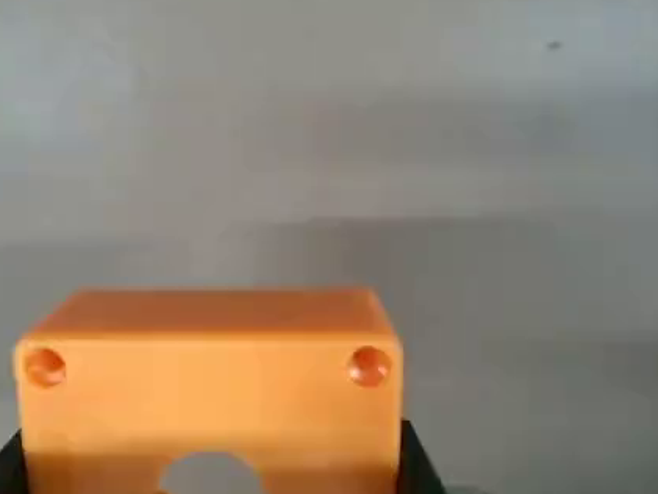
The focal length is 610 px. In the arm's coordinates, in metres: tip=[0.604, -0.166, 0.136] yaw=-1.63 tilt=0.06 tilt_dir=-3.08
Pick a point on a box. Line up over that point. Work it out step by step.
Box: at (210, 415)
Going straight down, the gripper lands at: (241, 287)
Error right in the image ~ 0.000 m
Error up in the image ~ 0.022 m (measured in the arm's xy plane; from this camera angle, the point appears below the landing spot)
Image right, in the arm's axes = (cos(yaw), sin(yaw)) = (cos(-1.63), sin(-1.63)) = (-0.059, -0.998)
Image up, in the arm's axes = (-sin(yaw), cos(yaw)) = (0.998, -0.059)
Move = error right * image right + error up * image up = 0.000 * (-0.059, -0.998) + 0.022 * (0.998, -0.059) = (0.022, -0.001) m
Target = tip + move = (0.604, -0.166) + (0.022, -0.001) = (0.626, -0.167) m
Distance to move = sqrt(0.022**2 + (-0.001)**2) = 0.022 m
Lined up before the move (within 0.02 m)? 0.022 >= 0.02, so no
